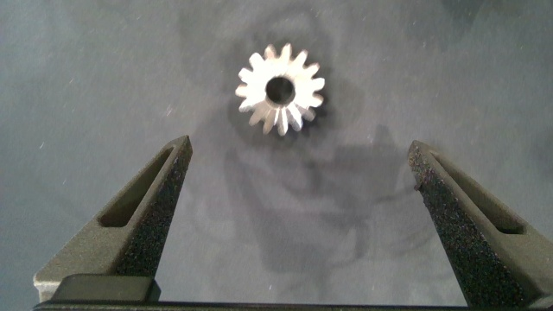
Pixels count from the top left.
What depth would a depth sensor at the camera report for the surface at <342, 147>, in centimeters?
Answer: 17.6 cm
Where along the depth axis is the surface at <441, 153>, counting from the camera, in centimeters?
Answer: 18.0 cm
depth from camera for the surface at <267, 199>
[centimeters]
Answer: 18.6 cm
